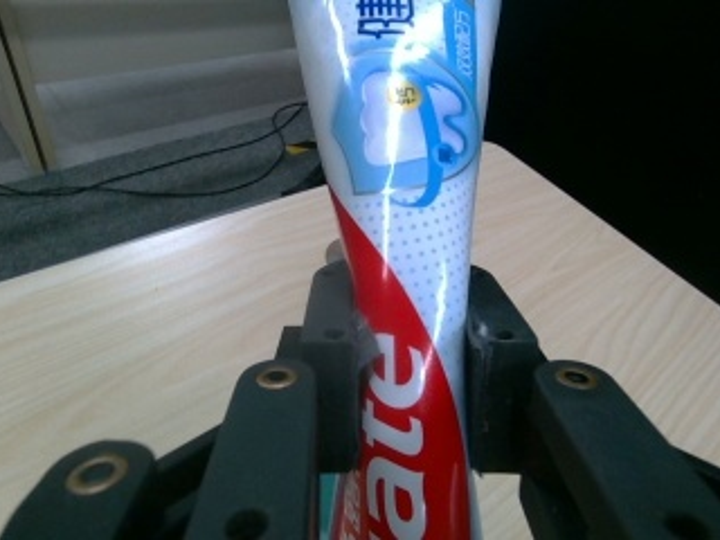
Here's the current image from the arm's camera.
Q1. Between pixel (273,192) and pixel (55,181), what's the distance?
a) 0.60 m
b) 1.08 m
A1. a

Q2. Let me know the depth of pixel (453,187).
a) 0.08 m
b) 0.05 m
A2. a

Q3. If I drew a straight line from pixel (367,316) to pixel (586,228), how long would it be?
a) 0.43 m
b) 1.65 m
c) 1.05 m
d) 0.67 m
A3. a

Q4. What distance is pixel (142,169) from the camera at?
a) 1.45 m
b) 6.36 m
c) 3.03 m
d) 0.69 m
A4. a

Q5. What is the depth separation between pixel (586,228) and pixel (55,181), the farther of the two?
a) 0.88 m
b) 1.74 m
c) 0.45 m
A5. a

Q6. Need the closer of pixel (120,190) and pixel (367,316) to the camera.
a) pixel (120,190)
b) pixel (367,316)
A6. b

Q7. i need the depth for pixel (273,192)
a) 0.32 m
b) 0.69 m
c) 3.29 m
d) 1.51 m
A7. d

